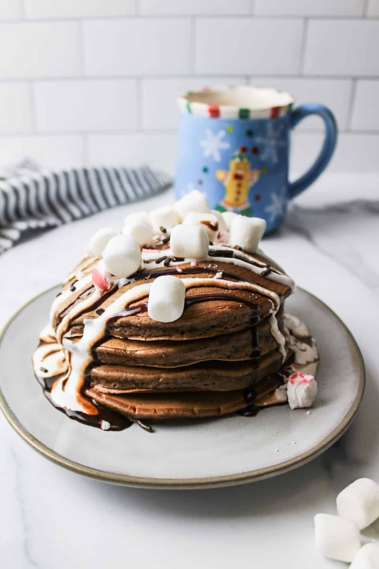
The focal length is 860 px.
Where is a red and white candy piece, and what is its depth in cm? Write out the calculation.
Location: (301, 390)
Endpoints: (299, 408), (303, 373)
Size in pixels = √((303 − 299)² + (408 − 373)²) = 35 px
Physical size ≈ 1.8 cm
Depth = focal length × physical size / size in pixels = 860 × 1.8 / 35 = 44.2 cm
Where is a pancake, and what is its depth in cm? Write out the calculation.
Location: (177, 349)
Endpoints: (33, 358), (283, 317)
Size in pixels = √((283 − 33)² + (358 − 317)²) = 253 px
Physical size ≈ 13.4 cm
Depth = focal length × physical size / size in pixels = 860 × 13.4 / 253 = 45.5 cm
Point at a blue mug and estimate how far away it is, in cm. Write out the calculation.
Location: (245, 149)
Endpoints: (178, 140), (329, 160)
Size in pixels = √((329 − 178)² + (160 − 140)²) = 152 px
Physical size ≈ 11.9 cm
Depth = focal length × physical size / size in pixels = 860 × 11.9 / 152 = 67.3 cm
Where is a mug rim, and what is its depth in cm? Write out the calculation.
Location: (234, 107)
Endpoints: (178, 102), (292, 103)
Size in pixels = √((292 − 178)² + (103 − 102)²) = 114 px
Physical size ≈ 8.8 cm
Depth = focal length × physical size / size in pixels = 860 × 8.8 / 114 = 66.4 cm
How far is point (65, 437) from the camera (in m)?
0.424
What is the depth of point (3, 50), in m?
0.796
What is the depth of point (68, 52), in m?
0.800
